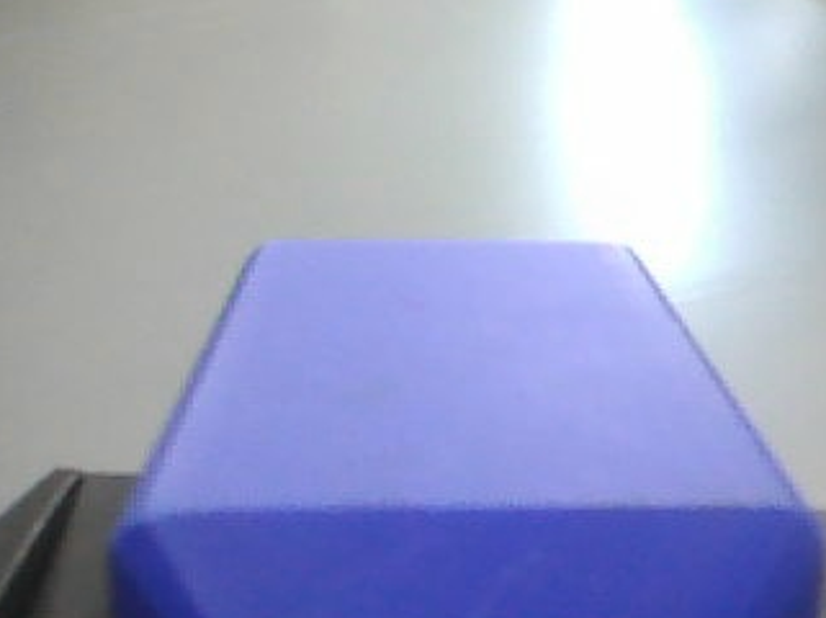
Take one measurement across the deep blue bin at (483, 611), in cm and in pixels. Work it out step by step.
Physical size ≈ 4.2 cm
Edges: (114, 611), (816, 611)
Size in pixels = 816 − 114 = 702 px
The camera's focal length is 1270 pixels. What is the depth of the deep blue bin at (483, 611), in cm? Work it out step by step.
Depth = focal length × physical size ÷ size in pixels = 1270 × 4.2 ÷ 702 = 7.6 cm
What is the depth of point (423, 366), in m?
0.098
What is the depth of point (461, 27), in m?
2.958
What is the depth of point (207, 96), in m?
2.725
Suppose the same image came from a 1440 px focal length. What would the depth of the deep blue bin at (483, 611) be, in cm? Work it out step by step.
Depth = focal length × physical size ÷ size in pixels = 1440 × 4.2 ÷ 702 = 8.6 cm
